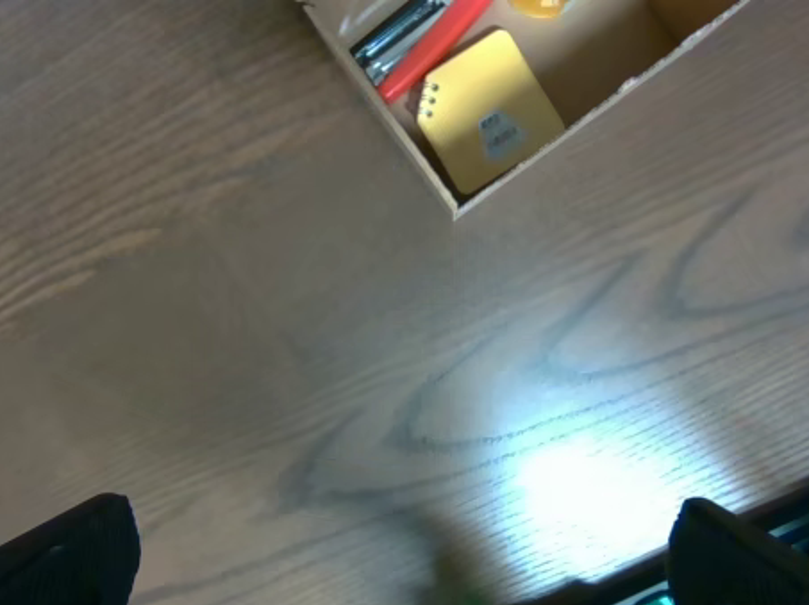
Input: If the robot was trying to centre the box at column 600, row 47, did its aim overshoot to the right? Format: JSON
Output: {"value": "no"}
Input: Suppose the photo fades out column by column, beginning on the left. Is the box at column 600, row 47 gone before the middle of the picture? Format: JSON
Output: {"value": "no"}
